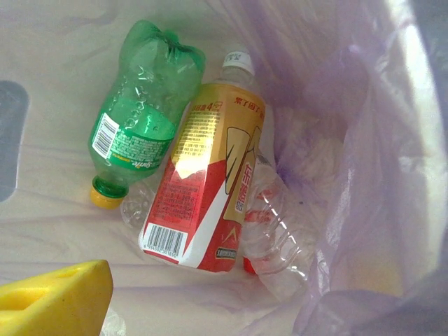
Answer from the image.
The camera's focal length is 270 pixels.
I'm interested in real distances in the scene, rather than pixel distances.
<question>Pixel 82,292 from pixel 408,315, distance? A rough figure will do. Tell me briefly.</question>
<answer>Estimated: 8 cm.</answer>
<question>Pick the nearer of pixel 24,74 and pixel 422,304. Tell me briefly.</question>
<answer>It's pixel 422,304.</answer>
<question>How far from pixel 414,313 is pixel 24,74? A rough figure will do. Tell me briefly.</question>
<answer>About 29 cm, straight-line.</answer>
<question>Estimate the camera's range to pixel 416,317. A rough figure will do. Tell me briefly.</question>
<answer>Roughly 6 cm.</answer>
<question>Tell me if pixel 82,292 is beyond 3 cm from the camera. Yes or no?</question>
<answer>yes</answer>
